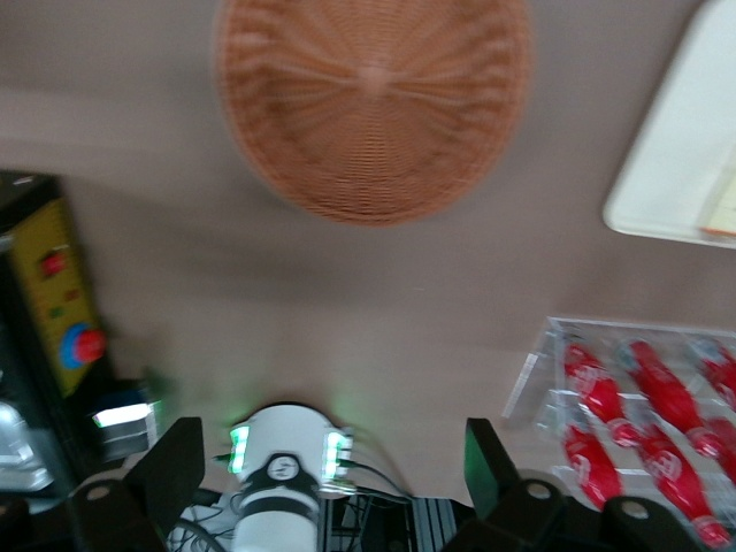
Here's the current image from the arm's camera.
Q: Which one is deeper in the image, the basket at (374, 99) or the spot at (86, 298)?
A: spot at (86, 298)
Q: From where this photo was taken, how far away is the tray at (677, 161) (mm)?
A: 532
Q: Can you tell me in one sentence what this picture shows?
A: A round woven item, a white tray and a clear container of red bottles sit on a pale surface, with robot equipment along the left and bottom edges.
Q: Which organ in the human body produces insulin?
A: The pancreas
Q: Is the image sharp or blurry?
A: Somewhat blurry
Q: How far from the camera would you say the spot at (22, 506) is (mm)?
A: 106
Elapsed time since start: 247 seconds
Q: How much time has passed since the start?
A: 247 seconds
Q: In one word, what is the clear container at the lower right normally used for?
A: Storage
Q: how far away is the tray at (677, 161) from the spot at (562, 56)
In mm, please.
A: 201
